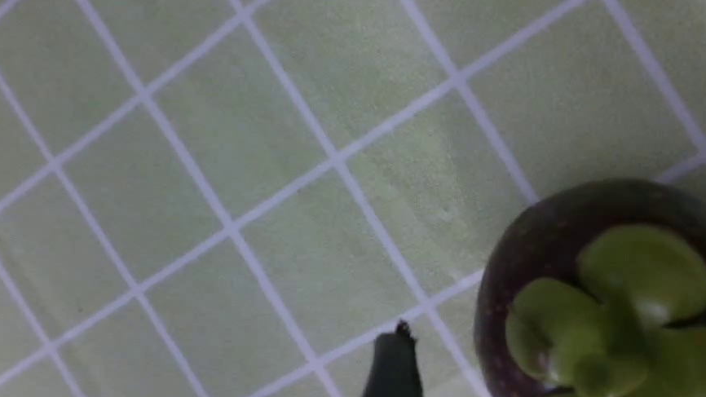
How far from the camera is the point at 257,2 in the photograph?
0.203m

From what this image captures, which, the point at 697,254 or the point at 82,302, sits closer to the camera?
the point at 697,254

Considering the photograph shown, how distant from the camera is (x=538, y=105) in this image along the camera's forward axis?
0.186m

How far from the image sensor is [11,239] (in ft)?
0.759

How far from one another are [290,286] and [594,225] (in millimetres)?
91

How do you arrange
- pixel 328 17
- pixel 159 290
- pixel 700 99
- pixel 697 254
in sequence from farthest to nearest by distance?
pixel 159 290 → pixel 328 17 → pixel 700 99 → pixel 697 254

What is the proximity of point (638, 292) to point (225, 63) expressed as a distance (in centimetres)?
12.4

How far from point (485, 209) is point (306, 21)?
0.069 m

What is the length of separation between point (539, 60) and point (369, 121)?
4.5 centimetres

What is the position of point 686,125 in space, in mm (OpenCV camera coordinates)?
(79, -17, 179)

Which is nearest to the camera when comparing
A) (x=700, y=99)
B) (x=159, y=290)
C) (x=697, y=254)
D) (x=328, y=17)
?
(x=697, y=254)

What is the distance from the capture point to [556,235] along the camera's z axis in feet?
0.496

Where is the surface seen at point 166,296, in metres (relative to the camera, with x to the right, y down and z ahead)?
(-0.056, 0.029, 0.219)

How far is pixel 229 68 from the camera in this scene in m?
0.206

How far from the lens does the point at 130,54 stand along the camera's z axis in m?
0.213

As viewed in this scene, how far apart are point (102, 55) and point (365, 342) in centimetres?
11.3

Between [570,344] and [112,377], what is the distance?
0.151 metres

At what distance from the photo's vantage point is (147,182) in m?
0.216

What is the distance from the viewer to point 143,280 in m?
0.221

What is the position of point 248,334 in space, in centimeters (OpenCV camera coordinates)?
(-3.1, 4.0, 21.4)

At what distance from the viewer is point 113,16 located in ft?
0.700

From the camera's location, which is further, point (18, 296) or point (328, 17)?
point (18, 296)
